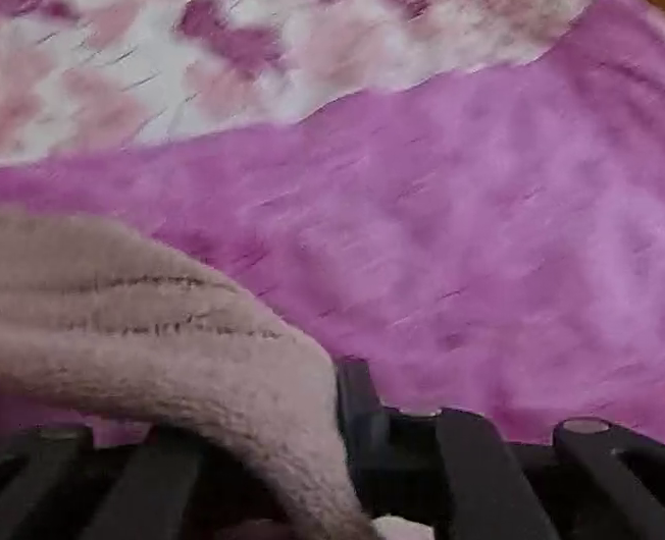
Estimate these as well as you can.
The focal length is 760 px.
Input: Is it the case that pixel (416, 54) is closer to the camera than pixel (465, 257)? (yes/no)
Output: No
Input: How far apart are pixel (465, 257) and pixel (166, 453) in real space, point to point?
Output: 0.334 m
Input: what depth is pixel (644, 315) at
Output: 0.472 m
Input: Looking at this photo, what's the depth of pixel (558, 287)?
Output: 0.433 m
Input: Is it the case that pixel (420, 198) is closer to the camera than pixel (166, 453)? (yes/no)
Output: No
